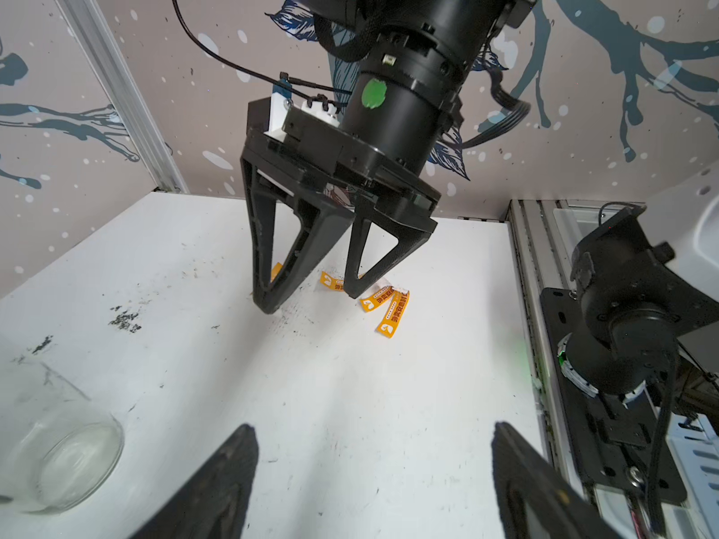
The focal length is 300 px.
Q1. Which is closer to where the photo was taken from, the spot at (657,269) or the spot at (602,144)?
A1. The spot at (657,269).

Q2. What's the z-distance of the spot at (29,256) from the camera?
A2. 50.8 cm.

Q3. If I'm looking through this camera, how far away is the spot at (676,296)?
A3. 18.6 cm.

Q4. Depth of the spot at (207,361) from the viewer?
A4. 35.1 cm.

